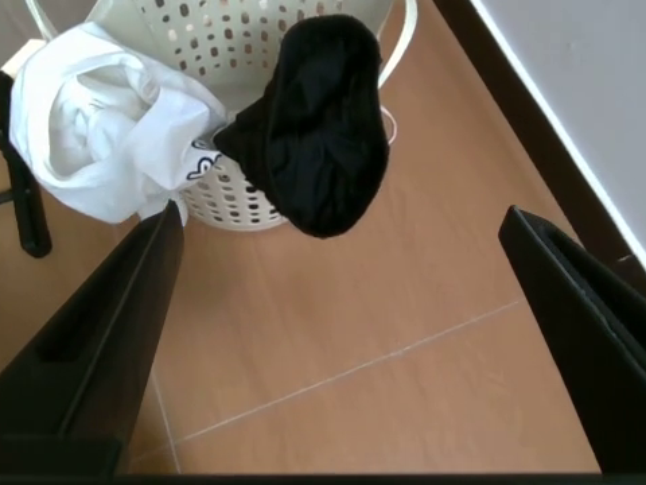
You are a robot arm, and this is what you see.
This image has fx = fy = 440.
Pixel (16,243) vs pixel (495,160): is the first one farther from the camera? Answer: No.
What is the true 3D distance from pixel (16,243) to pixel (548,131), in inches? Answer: 39.6 inches.
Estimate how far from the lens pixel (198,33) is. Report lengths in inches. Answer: 29.4 inches.
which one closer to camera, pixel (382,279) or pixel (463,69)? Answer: Pixel (382,279).
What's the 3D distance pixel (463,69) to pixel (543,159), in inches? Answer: 10.6 inches.
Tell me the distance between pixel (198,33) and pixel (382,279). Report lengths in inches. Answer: 21.2 inches.
